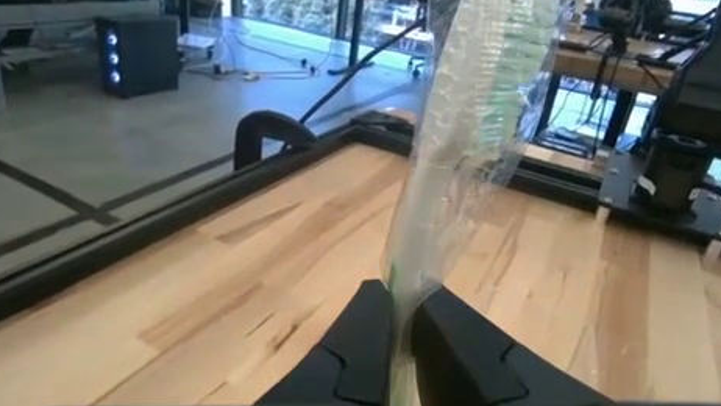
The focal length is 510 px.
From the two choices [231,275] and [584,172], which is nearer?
[231,275]

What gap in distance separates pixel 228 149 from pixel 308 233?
8.312 ft

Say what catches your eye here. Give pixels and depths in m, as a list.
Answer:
- wrapped green-bristled toothbrush (472,108): 0.086 m

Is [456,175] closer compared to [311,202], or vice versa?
[456,175]

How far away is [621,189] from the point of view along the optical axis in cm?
55.8

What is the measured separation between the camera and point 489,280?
1.349 feet

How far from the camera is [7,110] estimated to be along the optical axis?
9.833ft

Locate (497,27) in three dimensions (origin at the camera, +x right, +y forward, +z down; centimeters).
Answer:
(2.3, 8.4, -2.9)

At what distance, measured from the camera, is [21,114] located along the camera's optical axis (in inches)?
116.10

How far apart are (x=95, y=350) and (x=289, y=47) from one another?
191.73 inches

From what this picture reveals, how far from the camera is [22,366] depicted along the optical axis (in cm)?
27.6

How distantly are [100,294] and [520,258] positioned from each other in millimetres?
336

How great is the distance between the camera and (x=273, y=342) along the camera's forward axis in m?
0.32

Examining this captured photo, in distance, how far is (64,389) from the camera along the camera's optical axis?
26.6cm

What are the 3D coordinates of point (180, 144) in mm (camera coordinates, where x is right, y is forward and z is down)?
(-1017, 2845, -330)

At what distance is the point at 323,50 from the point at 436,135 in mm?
5040

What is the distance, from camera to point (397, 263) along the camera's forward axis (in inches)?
3.67

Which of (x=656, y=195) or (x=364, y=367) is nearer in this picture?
(x=364, y=367)
